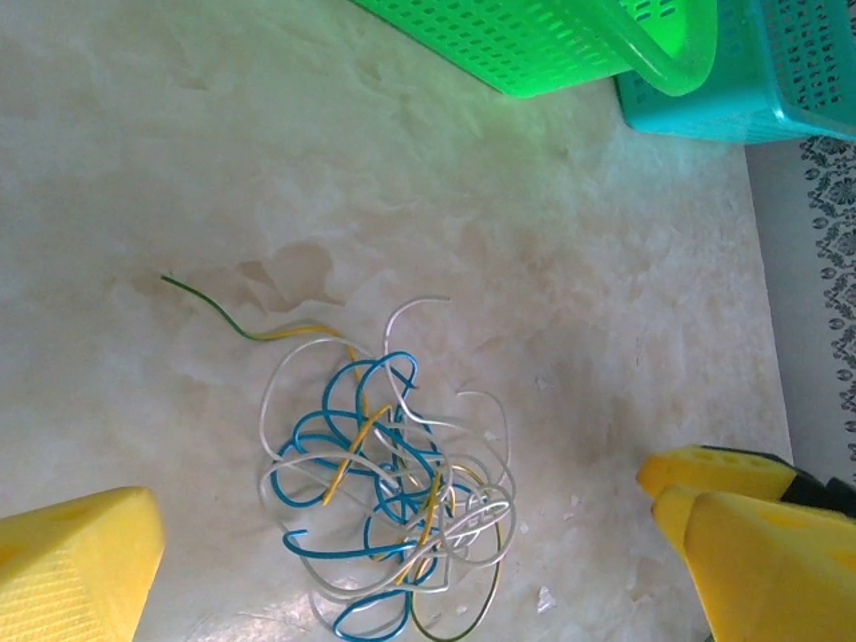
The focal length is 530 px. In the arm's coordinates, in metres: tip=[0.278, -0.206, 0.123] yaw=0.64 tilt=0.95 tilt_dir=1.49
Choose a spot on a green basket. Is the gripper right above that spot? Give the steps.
Green basket: at (530, 47)
Spot straight below the gripper: (199, 477)
Gap right in the image ≈ 0.112 m
Gap up in the image ≈ 0.190 m
Image right, in the arm's axes = (cos(yaw), sin(yaw)) = (cos(0.64), sin(0.64)) = (0.802, 0.597)
Image up, in the arm's axes = (-sin(yaw), cos(yaw)) = (-0.597, 0.802)
Move = gap right · image right + gap up · image up = 0.112 · (0.802, 0.597) + 0.190 · (-0.597, 0.802) = (-0.024, 0.219) m
Target = tip + move = (0.278, -0.206) + (-0.024, 0.219) = (0.254, 0.013) m
Length of the move = √((-0.024)² + 0.219²) = 0.220 m
Lined up (within 0.02 m)? 0.220 ≥ 0.02, so no
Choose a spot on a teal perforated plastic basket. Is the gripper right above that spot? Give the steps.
Teal perforated plastic basket: at (768, 99)
Spot straight below the gripper: (199, 477)
Gap right in the image ≈ 0.270 m
Gap up in the image ≈ 0.209 m
Image right, in the arm's axes = (cos(yaw), sin(yaw)) = (cos(0.64), sin(0.64)) = (0.802, 0.597)
Image up, in the arm's axes = (-sin(yaw), cos(yaw)) = (-0.597, 0.802)
Move = gap right · image right + gap up · image up = 0.270 · (0.802, 0.597) + 0.209 · (-0.597, 0.802) = (0.092, 0.329) m
Target = tip + move = (0.278, -0.206) + (0.092, 0.329) = (0.370, 0.123) m
Length of the move = √(0.092² + 0.329²) = 0.342 m
Lined up (within 0.02 m)? 0.342 ≥ 0.02, so no
